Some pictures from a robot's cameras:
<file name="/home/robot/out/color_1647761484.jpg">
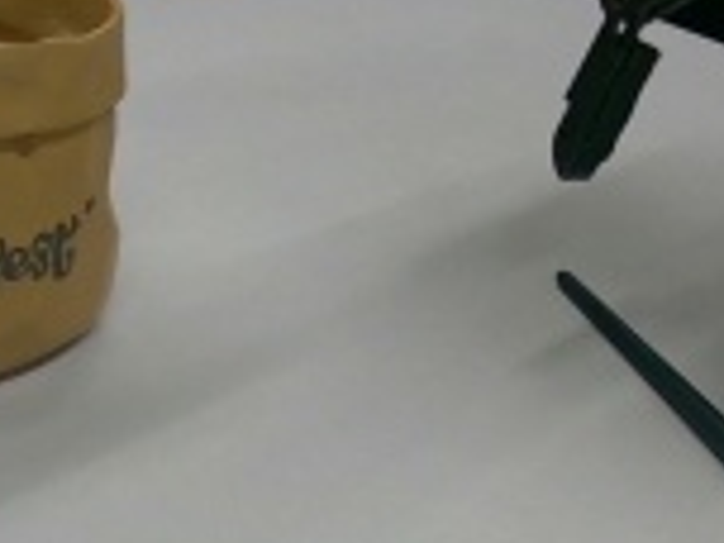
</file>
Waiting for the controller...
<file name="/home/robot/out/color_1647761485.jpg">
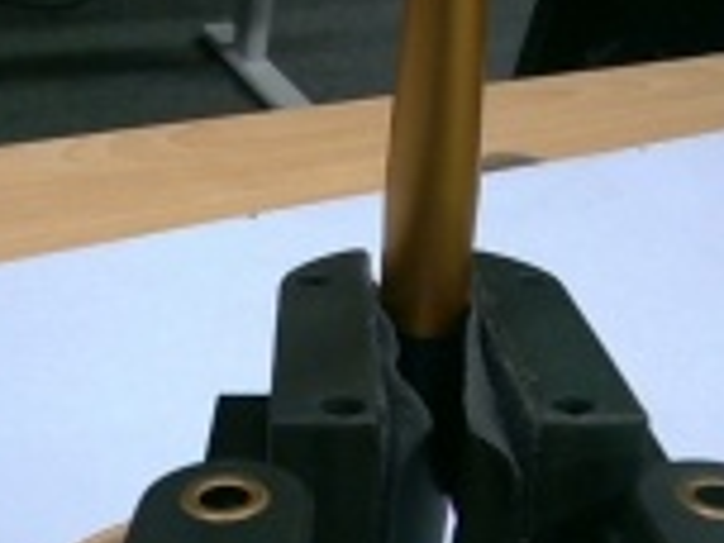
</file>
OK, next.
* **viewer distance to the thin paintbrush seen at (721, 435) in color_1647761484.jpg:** 26.3 centimetres
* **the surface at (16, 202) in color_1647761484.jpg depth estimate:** 20.9 centimetres
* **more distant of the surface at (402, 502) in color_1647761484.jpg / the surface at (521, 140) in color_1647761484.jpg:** the surface at (521, 140) in color_1647761484.jpg
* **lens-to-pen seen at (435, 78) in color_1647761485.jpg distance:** 10.1 centimetres
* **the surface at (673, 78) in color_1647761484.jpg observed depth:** 55.8 centimetres
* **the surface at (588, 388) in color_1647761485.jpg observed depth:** 8.7 centimetres
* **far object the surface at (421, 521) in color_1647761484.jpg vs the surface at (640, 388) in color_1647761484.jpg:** the surface at (640, 388) in color_1647761484.jpg
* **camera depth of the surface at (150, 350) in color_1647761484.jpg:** 25.5 centimetres
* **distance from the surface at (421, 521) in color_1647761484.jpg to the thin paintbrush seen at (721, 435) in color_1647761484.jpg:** 9.2 centimetres
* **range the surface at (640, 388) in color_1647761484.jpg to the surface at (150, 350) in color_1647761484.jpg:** 13.3 centimetres
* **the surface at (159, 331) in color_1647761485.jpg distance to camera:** 31.6 centimetres
